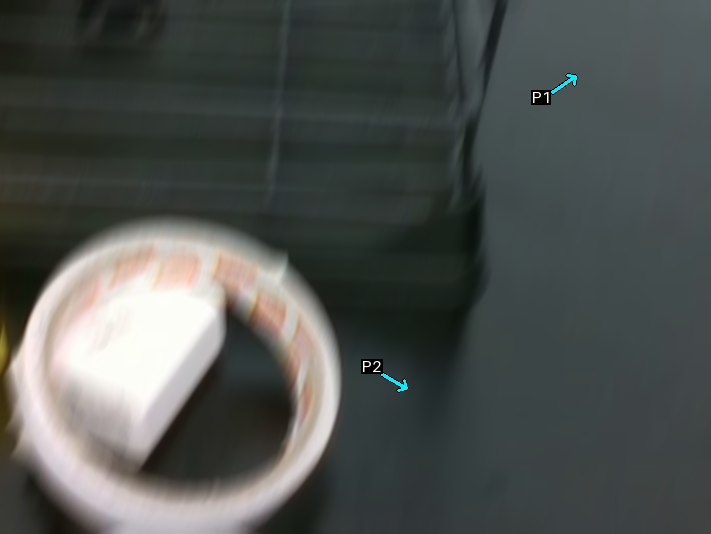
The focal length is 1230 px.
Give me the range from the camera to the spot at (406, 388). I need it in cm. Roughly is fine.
43 centimeters
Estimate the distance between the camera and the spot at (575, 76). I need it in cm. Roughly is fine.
57 centimeters
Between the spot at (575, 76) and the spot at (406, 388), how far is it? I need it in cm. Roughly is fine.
21 centimeters
